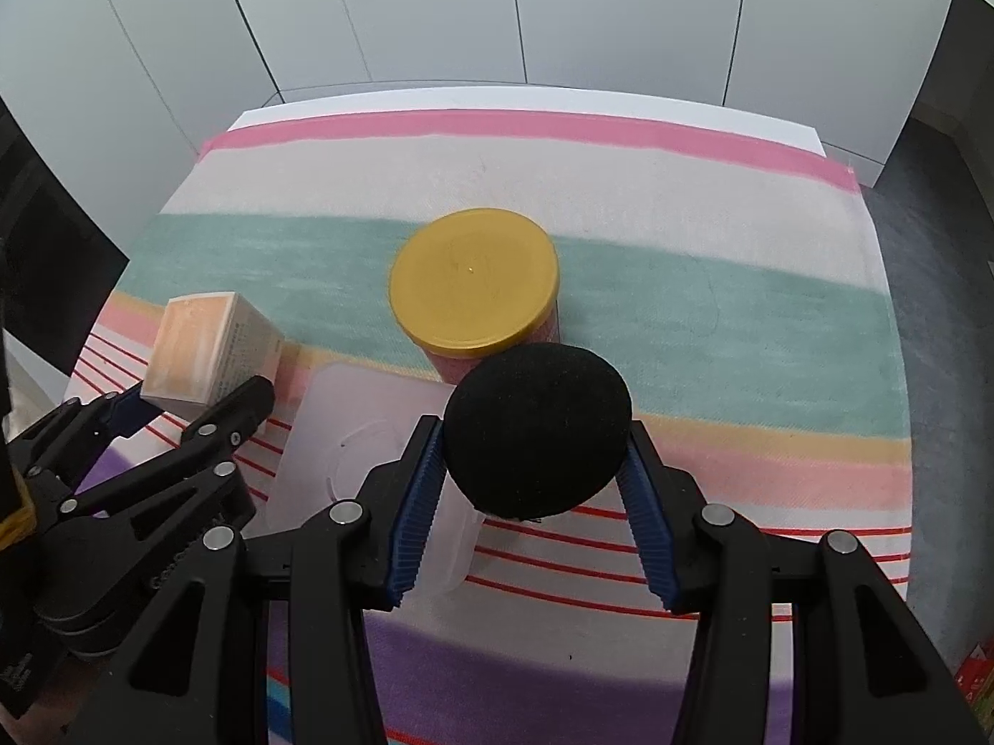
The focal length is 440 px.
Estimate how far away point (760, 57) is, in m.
0.694
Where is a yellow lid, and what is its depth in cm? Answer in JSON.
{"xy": [474, 278], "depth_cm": 13.9}
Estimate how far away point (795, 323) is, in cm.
18.4
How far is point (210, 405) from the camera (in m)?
0.135
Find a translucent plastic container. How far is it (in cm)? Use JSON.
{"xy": [351, 430], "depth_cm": 15.4}
